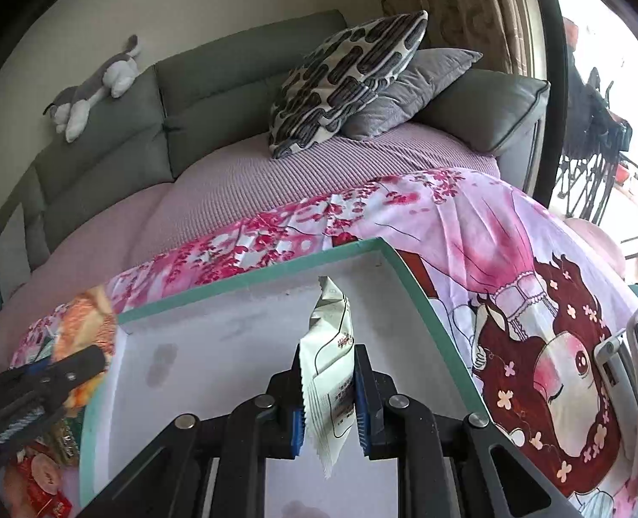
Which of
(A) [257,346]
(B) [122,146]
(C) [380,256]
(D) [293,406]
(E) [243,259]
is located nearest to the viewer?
(D) [293,406]

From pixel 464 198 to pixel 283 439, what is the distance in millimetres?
326

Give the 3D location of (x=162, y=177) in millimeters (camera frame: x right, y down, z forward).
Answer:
(-575, -313, 810)

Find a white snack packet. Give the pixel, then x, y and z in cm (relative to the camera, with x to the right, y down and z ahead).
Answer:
(330, 366), at (0.4, 3.9, 8.9)

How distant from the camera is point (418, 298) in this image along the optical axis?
17.3cm

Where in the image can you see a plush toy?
[93,89]

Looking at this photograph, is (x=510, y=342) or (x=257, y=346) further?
(x=257, y=346)

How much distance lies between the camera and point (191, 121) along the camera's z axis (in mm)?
760

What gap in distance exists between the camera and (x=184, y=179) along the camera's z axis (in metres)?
0.636

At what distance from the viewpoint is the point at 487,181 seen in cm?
31.9

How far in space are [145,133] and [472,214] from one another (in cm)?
107.1

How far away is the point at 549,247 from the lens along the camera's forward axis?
0.200 metres

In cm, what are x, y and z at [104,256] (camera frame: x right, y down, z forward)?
(-50.0, -1.9, 45.8)

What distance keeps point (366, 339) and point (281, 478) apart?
0.113 metres

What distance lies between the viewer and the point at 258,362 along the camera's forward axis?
7.13 inches

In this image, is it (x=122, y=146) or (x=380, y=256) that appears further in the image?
(x=122, y=146)

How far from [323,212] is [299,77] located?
1.176 feet

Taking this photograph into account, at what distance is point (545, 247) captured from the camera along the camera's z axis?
7.93 inches

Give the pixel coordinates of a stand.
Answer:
(616, 383)

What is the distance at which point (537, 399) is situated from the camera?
107mm

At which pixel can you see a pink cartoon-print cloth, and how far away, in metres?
[536, 323], 0.146 metres
